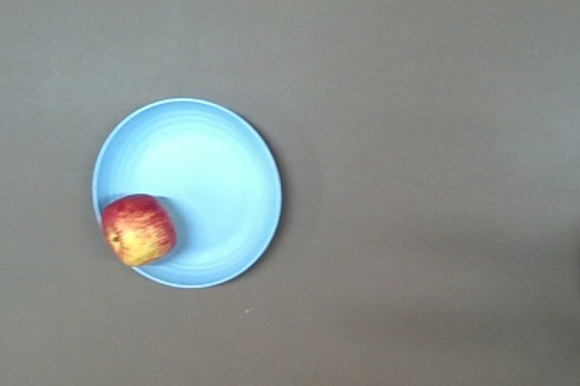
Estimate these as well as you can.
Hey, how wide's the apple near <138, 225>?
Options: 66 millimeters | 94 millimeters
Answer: 66 millimeters
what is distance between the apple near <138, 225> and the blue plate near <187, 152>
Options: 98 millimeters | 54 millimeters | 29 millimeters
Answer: 98 millimeters
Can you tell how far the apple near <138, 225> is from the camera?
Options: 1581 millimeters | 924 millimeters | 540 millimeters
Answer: 540 millimeters
